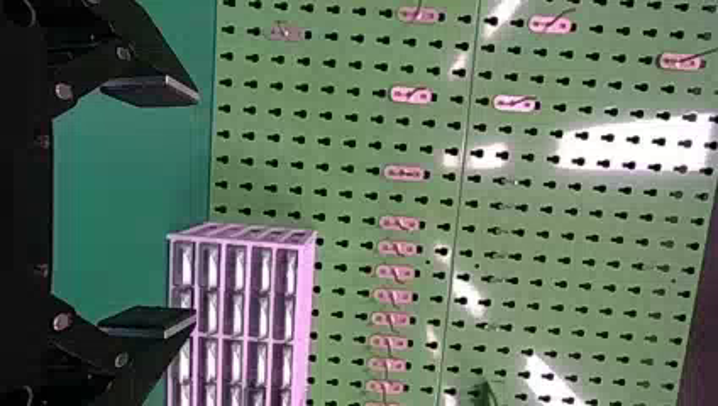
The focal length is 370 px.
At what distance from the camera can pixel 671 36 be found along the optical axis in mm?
703

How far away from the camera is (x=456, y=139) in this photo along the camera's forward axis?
708 mm

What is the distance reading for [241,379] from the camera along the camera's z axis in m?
0.607

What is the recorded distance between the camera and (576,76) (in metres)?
0.691

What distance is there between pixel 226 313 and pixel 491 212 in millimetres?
523

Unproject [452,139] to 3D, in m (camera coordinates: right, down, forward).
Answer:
(0.184, -0.128, 0.708)

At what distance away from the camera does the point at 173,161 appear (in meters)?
0.583

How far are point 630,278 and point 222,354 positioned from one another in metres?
0.791

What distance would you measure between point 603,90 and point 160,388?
957 millimetres

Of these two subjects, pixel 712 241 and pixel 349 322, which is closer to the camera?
pixel 349 322

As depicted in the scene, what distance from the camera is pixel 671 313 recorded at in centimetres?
73.5

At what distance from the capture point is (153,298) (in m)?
0.559

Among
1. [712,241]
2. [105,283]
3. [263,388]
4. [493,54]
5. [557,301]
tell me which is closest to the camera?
[105,283]

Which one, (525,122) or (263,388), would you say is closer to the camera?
(263,388)

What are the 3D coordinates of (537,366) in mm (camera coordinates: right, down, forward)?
(373, 334, 753)

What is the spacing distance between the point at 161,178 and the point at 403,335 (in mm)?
539

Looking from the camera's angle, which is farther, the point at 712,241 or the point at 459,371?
the point at 712,241

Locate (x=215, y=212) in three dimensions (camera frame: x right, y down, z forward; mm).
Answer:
(-286, 14, 734)

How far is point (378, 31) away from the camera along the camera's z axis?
690 mm

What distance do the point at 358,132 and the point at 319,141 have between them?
0.259 feet

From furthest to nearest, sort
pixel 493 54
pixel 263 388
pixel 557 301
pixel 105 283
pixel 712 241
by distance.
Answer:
pixel 712 241 → pixel 557 301 → pixel 493 54 → pixel 263 388 → pixel 105 283

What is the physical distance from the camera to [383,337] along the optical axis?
753 millimetres

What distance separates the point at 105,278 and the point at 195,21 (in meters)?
0.438
